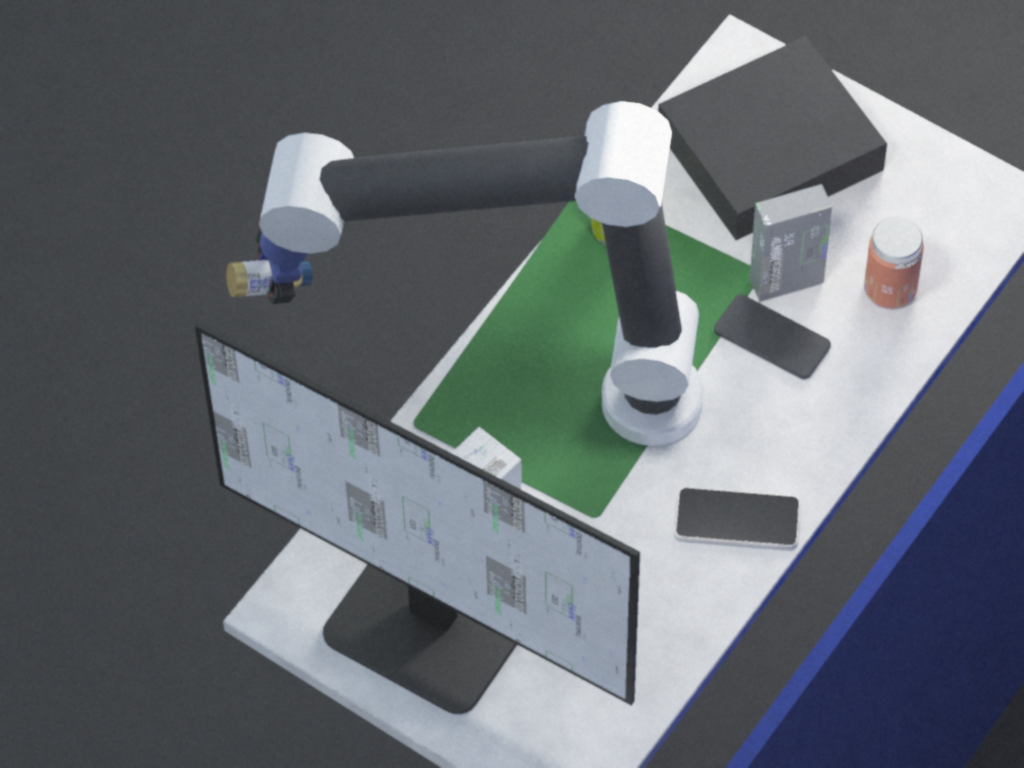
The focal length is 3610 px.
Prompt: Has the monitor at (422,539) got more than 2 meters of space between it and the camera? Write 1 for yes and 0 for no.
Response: 1

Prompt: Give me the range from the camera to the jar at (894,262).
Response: approx. 4.65 meters

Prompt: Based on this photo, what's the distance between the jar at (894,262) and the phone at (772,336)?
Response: approx. 0.19 meters

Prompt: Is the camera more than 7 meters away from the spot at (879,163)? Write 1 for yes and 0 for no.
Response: 0

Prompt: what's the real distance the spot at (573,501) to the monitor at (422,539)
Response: approx. 0.35 meters

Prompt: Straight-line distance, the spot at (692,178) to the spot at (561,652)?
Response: approx. 0.82 meters

